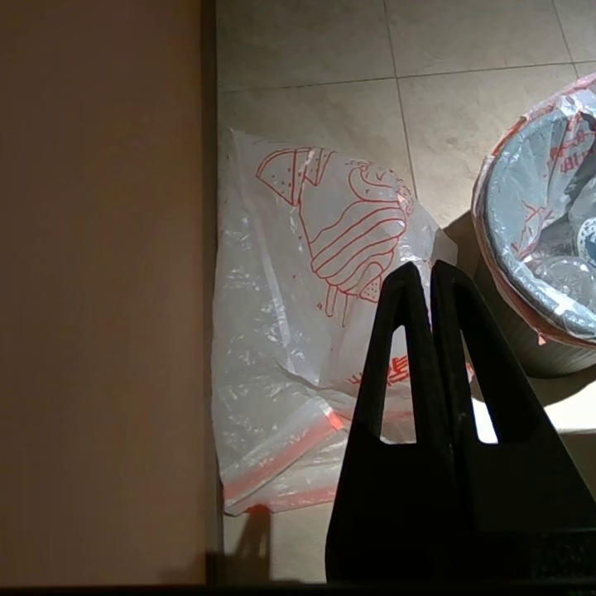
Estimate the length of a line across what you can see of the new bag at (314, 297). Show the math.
Real size ≈ 42.3 cm
Opposite edges: (279, 509), (339, 152)
Size in the image = √((339 - 279)² + (509 - 152)²) = 362 px
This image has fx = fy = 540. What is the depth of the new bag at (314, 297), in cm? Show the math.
Depth = focal length · real size / size in the image = 540 · 42.3 / 362 = 63.1 cm
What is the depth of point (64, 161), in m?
0.33
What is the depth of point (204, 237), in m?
0.65
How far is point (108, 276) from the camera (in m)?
0.37
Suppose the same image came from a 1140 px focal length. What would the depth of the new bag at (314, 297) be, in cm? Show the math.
Depth = focal length · real size / size in the image = 1140 · 42.3 / 362 = 133.2 cm
